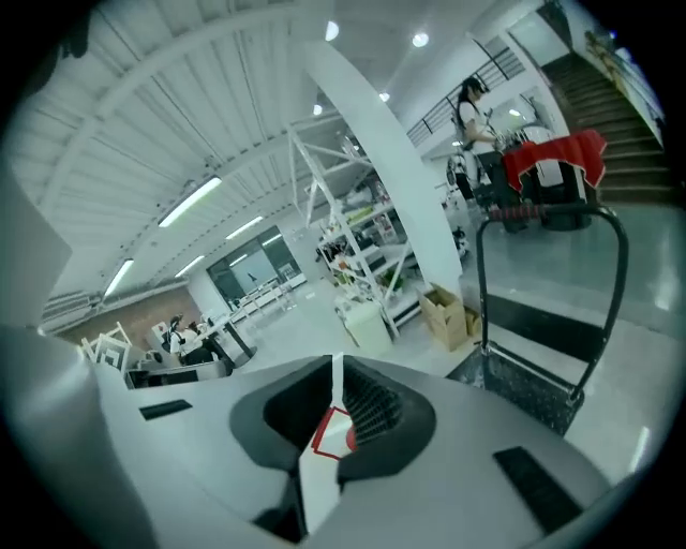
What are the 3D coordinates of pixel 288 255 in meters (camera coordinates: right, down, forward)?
(-1.696, -0.738, 5.188)

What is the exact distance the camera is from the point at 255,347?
274.4 cm

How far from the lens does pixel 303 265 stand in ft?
17.488

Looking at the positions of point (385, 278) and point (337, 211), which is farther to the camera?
point (385, 278)

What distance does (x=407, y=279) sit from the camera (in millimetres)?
1698

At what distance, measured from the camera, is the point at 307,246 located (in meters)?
5.257

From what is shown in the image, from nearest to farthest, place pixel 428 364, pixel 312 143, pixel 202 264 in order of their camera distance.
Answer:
pixel 428 364
pixel 312 143
pixel 202 264

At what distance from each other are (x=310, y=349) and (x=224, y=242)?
4842mm

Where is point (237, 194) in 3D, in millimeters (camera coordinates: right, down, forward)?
(-2209, -1797, 2918)

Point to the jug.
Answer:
(326, 434)

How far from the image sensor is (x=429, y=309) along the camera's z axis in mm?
1046

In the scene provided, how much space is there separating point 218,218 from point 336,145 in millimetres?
3571

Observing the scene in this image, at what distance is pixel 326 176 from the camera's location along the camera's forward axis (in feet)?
3.514

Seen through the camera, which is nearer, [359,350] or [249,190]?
[359,350]

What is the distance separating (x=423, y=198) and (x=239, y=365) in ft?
11.109

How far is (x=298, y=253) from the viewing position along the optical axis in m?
5.239

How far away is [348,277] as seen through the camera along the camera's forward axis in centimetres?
260.3

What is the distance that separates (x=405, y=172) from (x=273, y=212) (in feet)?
16.362
